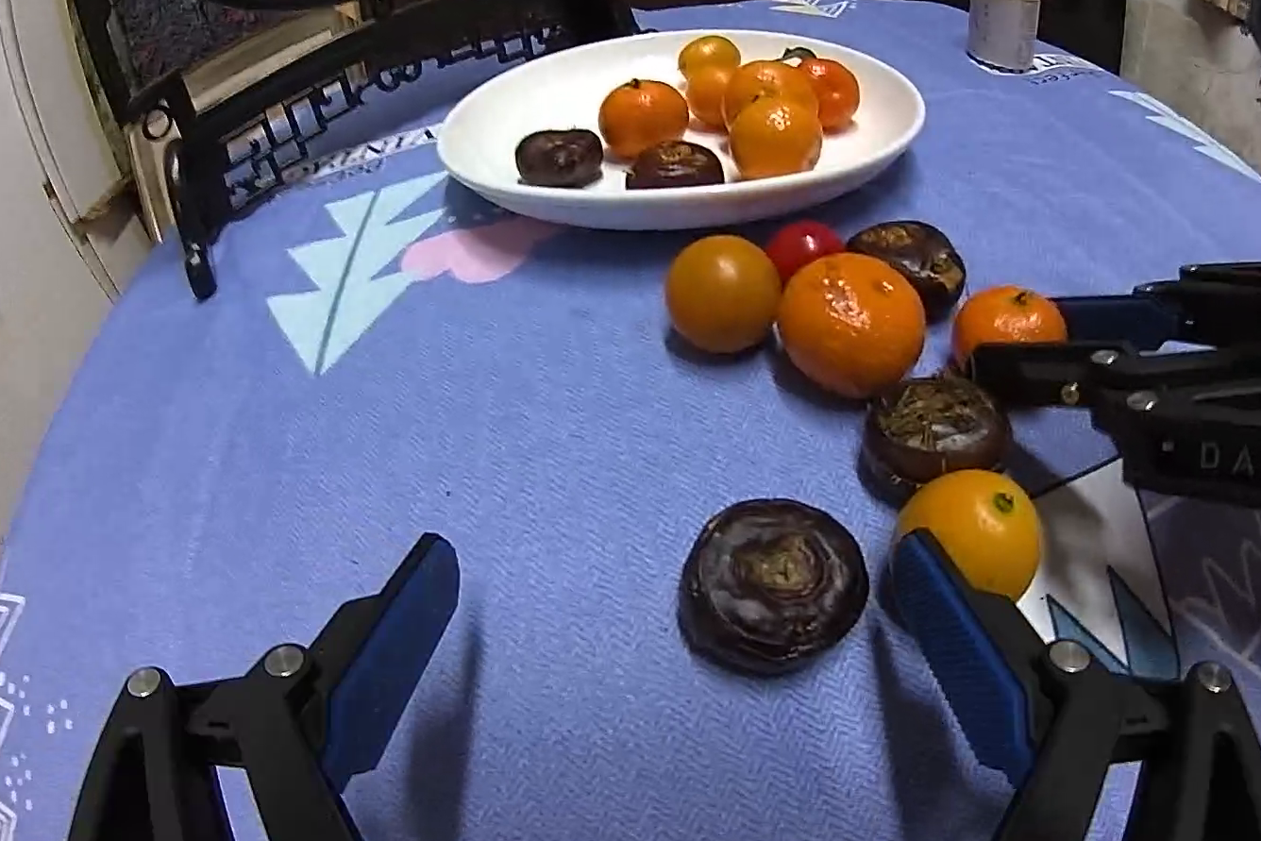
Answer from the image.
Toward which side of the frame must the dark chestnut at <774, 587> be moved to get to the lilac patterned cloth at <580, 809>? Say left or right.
left

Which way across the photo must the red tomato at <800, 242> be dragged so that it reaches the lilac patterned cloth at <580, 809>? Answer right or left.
left

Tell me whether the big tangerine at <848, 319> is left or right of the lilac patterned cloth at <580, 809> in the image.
right

